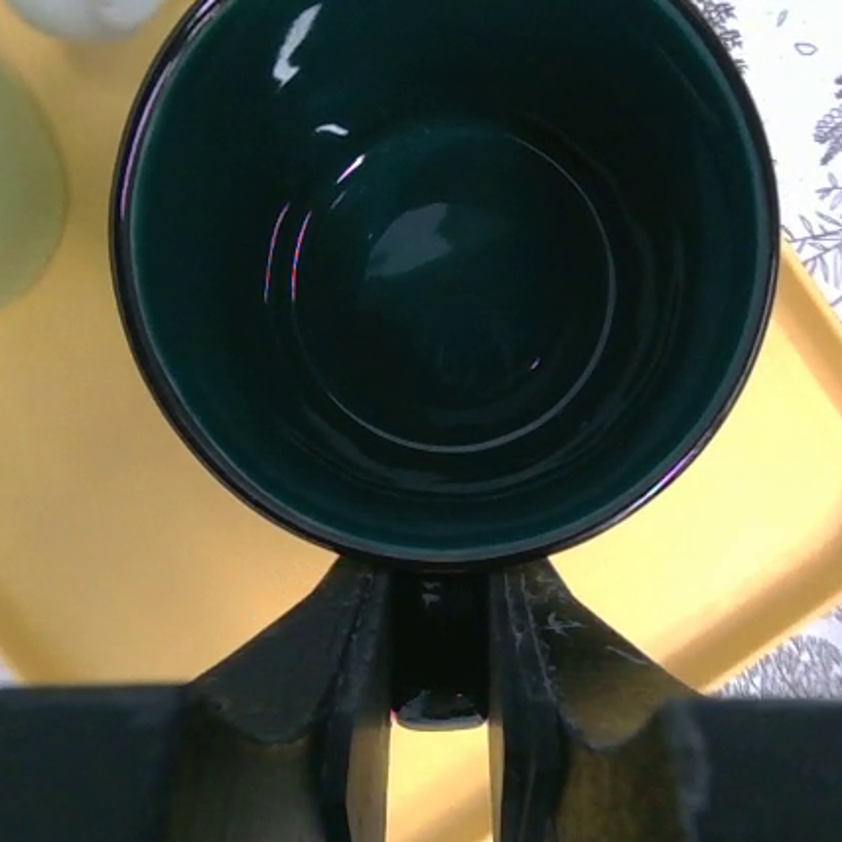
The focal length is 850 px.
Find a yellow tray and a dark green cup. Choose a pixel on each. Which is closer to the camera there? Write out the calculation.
Yellow tray: at (115, 572), depth ~ 22.3 cm
Dark green cup: at (446, 223), depth ~ 14.8 cm
Compare the depths: 14.8 < 22.3
Answer: dark green cup
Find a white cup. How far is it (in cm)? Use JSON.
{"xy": [81, 10], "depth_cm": 14.7}
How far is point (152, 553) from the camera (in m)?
0.223
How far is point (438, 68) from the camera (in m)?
0.132
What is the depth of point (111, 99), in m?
0.210
